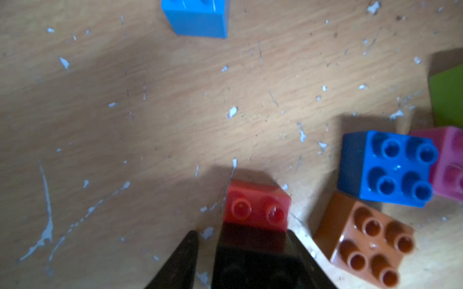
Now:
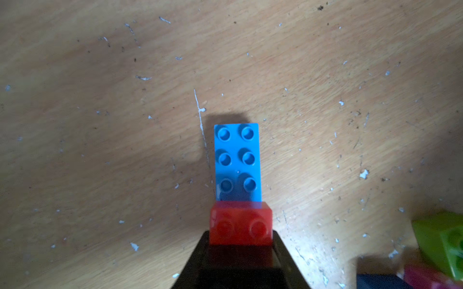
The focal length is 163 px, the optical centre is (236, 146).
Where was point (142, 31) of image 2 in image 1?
out of view
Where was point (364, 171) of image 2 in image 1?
[374, 2]
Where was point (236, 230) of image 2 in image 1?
moved
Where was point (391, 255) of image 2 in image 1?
[391, 116]
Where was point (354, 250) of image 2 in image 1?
[344, 102]
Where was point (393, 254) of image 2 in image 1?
[395, 116]
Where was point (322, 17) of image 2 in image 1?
out of view
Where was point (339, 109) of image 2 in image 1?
out of view
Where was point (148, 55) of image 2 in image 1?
out of view
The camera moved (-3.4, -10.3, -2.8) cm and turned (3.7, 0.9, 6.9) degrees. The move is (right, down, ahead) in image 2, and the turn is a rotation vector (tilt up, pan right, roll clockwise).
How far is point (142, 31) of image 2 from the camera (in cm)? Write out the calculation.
In image 1: out of view, so can't triangulate
Depth ≈ 13.6 cm
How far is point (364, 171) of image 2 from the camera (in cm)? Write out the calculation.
In image 1: (374, 2)
Lens distortion: small, but non-square pixels can throw off triangulation
Depth ≈ 13.2 cm
